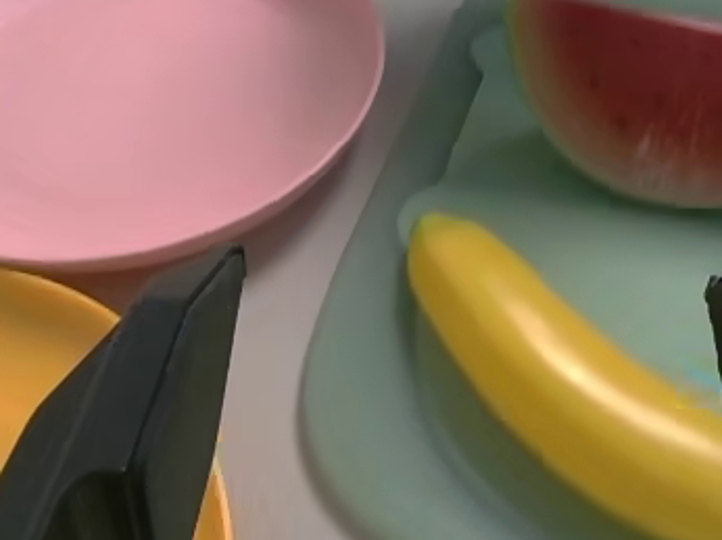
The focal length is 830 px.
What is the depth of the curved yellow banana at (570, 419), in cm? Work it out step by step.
Real span ≈ 3.7 cm
Edge pixels: (540, 458), (624, 352)
Apparent span = √((624 - 540)² + (458 - 352)²) = 135 px
Distance = focal length × real span / apparent span = 830 × 3.7 / 135 = 22.7 cm
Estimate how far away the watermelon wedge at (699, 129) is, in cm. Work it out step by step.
Real span ≈ 6.3 cm
Edge pixels: (685, 205), (720, 23)
Apparent span = √((720 - 685)² + (205 - 23)²) = 185 px
Distance = focal length × real span / apparent span = 830 × 6.3 / 185 = 28.3 cm
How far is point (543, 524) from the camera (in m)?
0.221
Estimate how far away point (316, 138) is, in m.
0.306
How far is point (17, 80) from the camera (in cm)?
32.4
